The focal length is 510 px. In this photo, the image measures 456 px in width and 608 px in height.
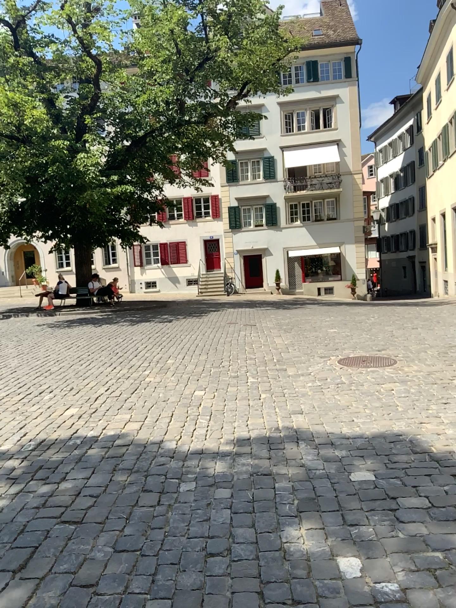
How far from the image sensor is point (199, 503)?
10.4 feet

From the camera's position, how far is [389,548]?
2.62 metres

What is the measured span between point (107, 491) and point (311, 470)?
1413 mm

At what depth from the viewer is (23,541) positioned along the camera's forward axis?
285cm

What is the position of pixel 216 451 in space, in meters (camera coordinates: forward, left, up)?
(4.03, 0.10, -1.18)

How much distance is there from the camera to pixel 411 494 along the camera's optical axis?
3150 millimetres

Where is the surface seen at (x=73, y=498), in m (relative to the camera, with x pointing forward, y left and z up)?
(3.35, 1.02, -1.29)

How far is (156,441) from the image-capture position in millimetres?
4320

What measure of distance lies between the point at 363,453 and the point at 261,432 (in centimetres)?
93

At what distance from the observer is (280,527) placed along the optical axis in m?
2.87

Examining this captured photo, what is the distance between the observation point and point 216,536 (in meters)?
2.79

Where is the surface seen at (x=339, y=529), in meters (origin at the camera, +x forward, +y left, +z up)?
(2.82, -0.61, -1.26)

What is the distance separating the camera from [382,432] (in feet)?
13.8

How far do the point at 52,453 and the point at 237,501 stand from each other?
1.82 meters

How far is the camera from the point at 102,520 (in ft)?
9.98
